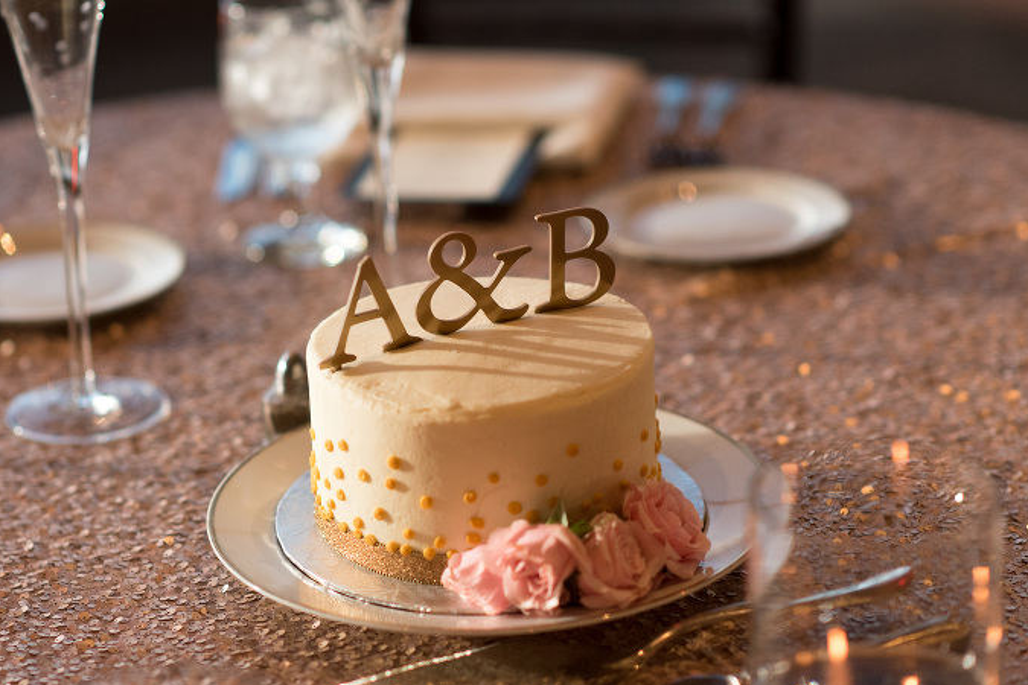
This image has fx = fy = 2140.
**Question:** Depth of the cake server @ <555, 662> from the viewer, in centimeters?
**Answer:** Roughly 90.9 cm

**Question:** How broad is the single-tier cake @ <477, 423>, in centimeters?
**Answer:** Roughly 15.4 cm

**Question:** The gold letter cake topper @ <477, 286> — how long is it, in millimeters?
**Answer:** Roughly 141 mm

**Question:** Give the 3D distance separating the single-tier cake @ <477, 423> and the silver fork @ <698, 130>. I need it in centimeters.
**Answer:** Roughly 76.6 cm

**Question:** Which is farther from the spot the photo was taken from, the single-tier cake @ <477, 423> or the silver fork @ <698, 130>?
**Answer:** The silver fork

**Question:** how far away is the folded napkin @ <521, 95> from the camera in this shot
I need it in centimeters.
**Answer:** Roughly 165.2 cm

